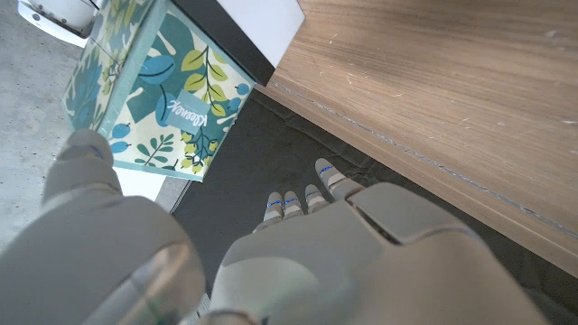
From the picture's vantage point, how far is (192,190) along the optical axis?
1120 mm

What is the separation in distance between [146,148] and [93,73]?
73mm

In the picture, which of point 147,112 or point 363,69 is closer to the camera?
point 147,112

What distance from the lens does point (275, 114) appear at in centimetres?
92.3

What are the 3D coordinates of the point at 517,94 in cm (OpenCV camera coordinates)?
(15.9, -4.6, 13.9)

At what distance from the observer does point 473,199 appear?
0.39 metres

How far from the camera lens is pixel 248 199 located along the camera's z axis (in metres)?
0.89

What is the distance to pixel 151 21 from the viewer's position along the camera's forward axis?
13.9cm

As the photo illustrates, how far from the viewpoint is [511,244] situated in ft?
1.52

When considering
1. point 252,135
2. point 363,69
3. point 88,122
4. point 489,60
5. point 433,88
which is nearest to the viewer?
point 489,60

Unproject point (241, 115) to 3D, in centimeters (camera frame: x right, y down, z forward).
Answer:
(-22.2, -24.7, 104.4)

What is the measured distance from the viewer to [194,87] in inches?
7.12

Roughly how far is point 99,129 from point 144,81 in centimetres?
4.5

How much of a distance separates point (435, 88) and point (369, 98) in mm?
108

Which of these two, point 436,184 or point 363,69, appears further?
point 436,184

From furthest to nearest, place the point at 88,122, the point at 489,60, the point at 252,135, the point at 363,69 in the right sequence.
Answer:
the point at 252,135 → the point at 363,69 → the point at 88,122 → the point at 489,60

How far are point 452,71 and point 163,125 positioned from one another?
0.24 meters

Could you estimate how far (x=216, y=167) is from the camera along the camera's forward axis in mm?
1058

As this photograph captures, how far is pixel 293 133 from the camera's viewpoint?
846 mm

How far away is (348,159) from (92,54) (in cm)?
65.5

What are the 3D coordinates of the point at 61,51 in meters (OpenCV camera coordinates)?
(-0.700, -0.336, 0.637)

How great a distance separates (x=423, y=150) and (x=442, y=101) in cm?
16.0
